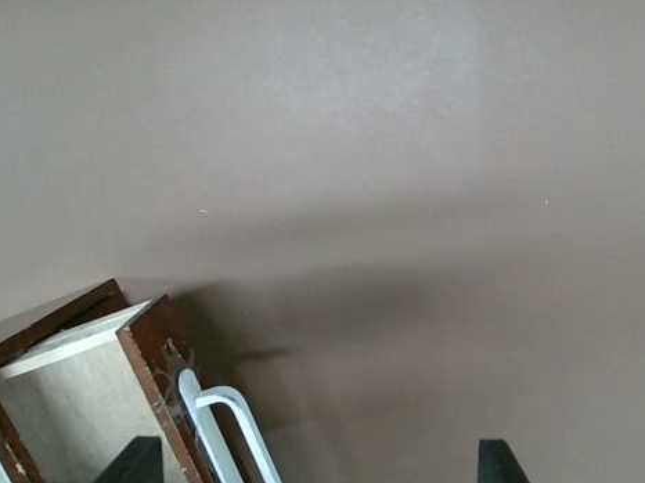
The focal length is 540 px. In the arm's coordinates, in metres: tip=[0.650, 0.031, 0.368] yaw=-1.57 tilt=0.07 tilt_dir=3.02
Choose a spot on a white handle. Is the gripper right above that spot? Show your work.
White handle: pixel (195, 399)
Where the gripper would land: (344, 214)
Gap right in the picture: about -0.106 m
Gap up in the picture: about -0.105 m
Picture right, in the arm's axes = (cos(yaw), sin(yaw)) = (cos(-1.57), sin(-1.57)) = (0.001, -1.000)
Picture up, in the arm's axes = (-sin(yaw), cos(yaw)) = (1.000, 0.001)
Move = gap right * picture right + gap up * picture up = -0.106 * (0.001, -1.000) + (-0.105) * (1.000, 0.001) = (-0.105, 0.106) m
New position = tip + move = (0.650, 0.031) + (-0.105, 0.106) = (0.545, 0.137) m
Length of the move = sqrt((-0.105)^2 + 0.106^2) = 0.149 m
Lined up (within 0.02 m)? 0.149 >= 0.02, so no
